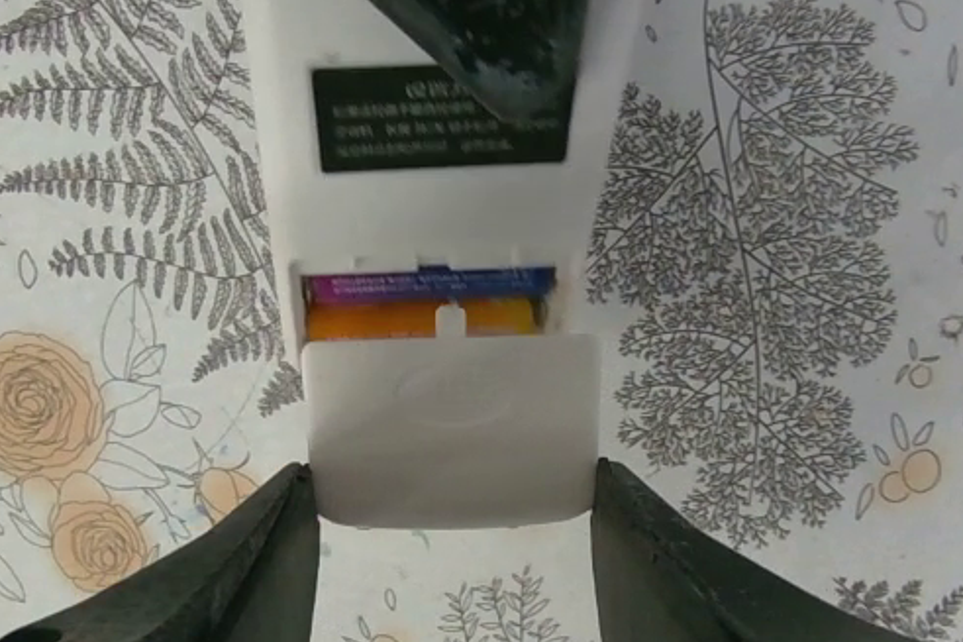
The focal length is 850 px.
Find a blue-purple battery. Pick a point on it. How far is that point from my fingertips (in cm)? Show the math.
Where the fingertips would meet: pixel (454, 483), depth ≈ 14.9 cm
Blue-purple battery: pixel (430, 281), depth ≈ 14.4 cm
Forward = object depth - fingertip depth = 14.4 - 14.9 = -0.5 cm
Right of the fingertips ≈ -0.4 cm
Down from the fingertips ≈ -3.5 cm
Straight-line distance = √(forward² + right² + down²) = √((-0.5)² + (-0.4)² + (-3.5)²) = 3.6 cm
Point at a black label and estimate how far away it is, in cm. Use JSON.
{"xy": [401, 122], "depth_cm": 12.0}
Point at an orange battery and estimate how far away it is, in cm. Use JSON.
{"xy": [501, 315], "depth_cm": 15.0}
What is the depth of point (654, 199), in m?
0.202
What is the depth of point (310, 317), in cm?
14.8
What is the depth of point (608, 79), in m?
0.120
